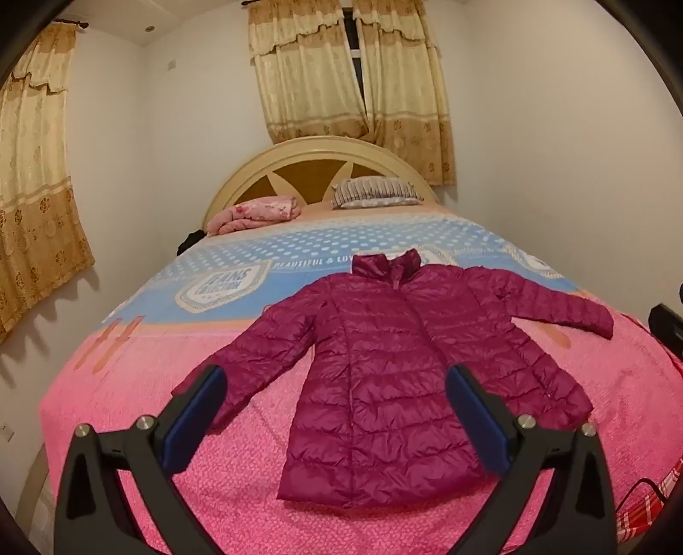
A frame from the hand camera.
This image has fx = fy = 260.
Q1. Compared with the spot at pixel [426, 409], is the spot at pixel [186, 433] closer to the camera? Answer yes or no.
A1. Yes.

Q2. 92 mm: is the spot at pixel [512, 481] farther than that from the camera? Answer yes or no.
A2. No.

Q3. Quick one: depth of the spot at pixel [310, 125] (millimeters)? No need to be exact.
A3. 1736 mm.

Q4. How far is the spot at pixel [330, 423] located from the spot at pixel [186, 433] (millimeters)? No need to be exact.
A4. 283 mm.

